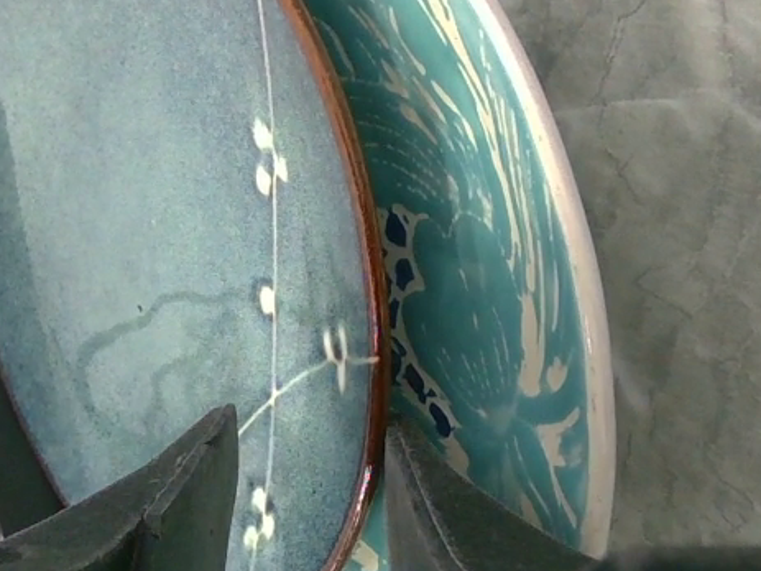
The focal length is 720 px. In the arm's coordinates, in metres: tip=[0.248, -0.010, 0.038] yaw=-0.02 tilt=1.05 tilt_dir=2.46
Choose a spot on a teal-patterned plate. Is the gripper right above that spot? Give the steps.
Teal-patterned plate: at (498, 321)
Going straight down, the gripper lands at: (332, 417)
Error right in the picture: about 0.034 m
Error up in the picture: about 0.029 m
Picture right, in the arm's axes = (cos(yaw), sin(yaw)) = (cos(-0.02), sin(-0.02)) = (1.000, -0.020)
Picture up, in the arm's axes = (-sin(yaw), cos(yaw)) = (0.020, 1.000)
Move = error right * picture right + error up * picture up = 0.034 * (1.000, -0.020) + 0.029 * (0.020, 1.000) = (0.035, 0.028) m
Target = tip + move = (0.248, -0.010) + (0.035, 0.028) = (0.283, 0.018) m
Distance to move = sqrt(0.035^2 + 0.028^2) = 0.045 m
Lined up (within 0.02 m)? 0.045 >= 0.02, so no
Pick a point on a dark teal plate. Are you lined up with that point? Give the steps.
Dark teal plate: at (175, 241)
Going straight down, the gripper lands at: (332, 417)
Error right in the picture: about -0.059 m
Error up in the picture: about 0.031 m
Picture right, in the arm's axes = (cos(yaw), sin(yaw)) = (cos(-0.02), sin(-0.02)) = (1.000, -0.020)
Picture up, in the arm's axes = (-sin(yaw), cos(yaw)) = (0.020, 1.000)
Move = error right * picture right + error up * picture up = -0.059 * (1.000, -0.020) + 0.031 * (0.020, 1.000) = (-0.058, 0.032) m
Target = tip + move = (0.248, -0.010) + (-0.058, 0.032) = (0.190, 0.022) m
Distance to move = sqrt((-0.058)^2 + 0.032^2) = 0.066 m
Lined up (within 0.02 m)? 0.066 >= 0.02, so no
